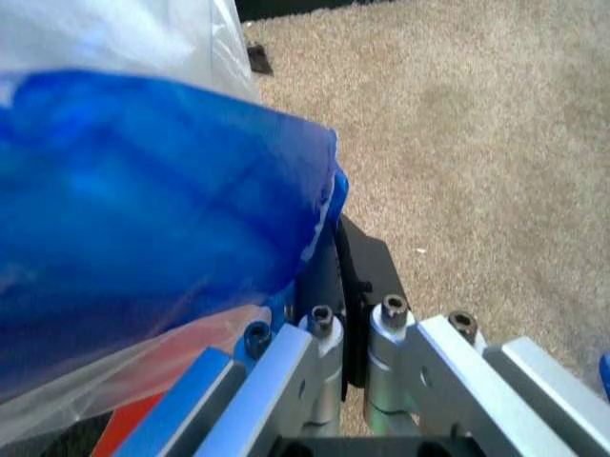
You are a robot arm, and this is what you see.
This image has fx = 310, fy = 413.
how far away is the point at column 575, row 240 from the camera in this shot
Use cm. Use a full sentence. The range from the camera to the point at column 575, row 240 is 30.0 cm.
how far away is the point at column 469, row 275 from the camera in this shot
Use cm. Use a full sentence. The range from the camera to the point at column 469, row 275 is 29.0 cm.
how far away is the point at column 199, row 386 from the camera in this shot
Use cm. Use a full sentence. The range from the camera to the point at column 199, row 386 is 6.9 cm.
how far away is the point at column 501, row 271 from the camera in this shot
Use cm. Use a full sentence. The range from the camera to the point at column 501, row 271 is 29.1 cm.
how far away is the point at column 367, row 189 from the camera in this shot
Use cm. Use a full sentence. The range from the camera to the point at column 367, row 189 is 33.5 cm.
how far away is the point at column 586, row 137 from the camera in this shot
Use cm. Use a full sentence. The range from the camera to the point at column 586, row 137 is 34.8 cm.
